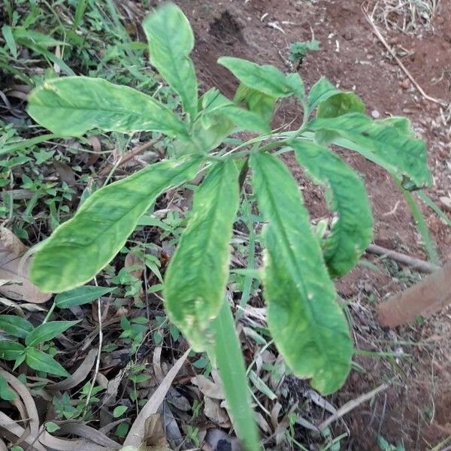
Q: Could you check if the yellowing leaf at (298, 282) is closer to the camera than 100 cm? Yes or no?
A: yes
